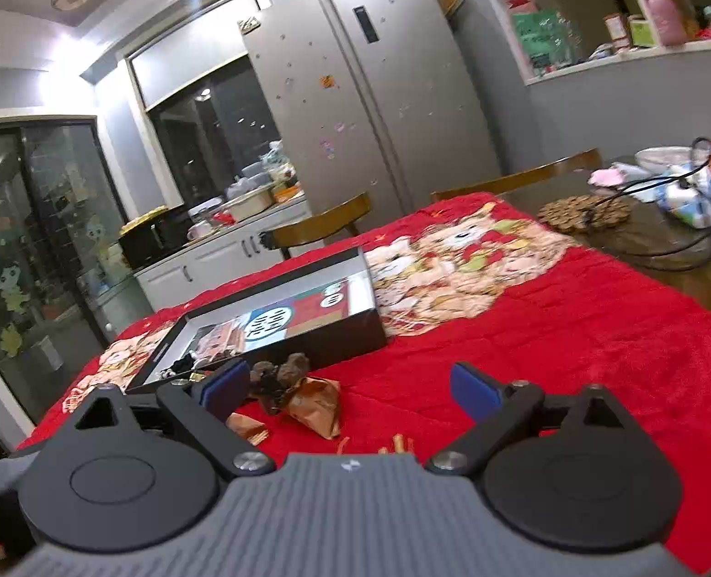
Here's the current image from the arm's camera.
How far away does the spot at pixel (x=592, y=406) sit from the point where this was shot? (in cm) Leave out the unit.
7.0
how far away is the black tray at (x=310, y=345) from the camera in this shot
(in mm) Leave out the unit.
310
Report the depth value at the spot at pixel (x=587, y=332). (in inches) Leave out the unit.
8.5
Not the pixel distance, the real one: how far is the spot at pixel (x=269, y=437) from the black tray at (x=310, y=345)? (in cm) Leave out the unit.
9.5
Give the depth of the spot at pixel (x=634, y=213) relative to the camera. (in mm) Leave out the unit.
360
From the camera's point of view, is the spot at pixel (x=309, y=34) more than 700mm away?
Yep.
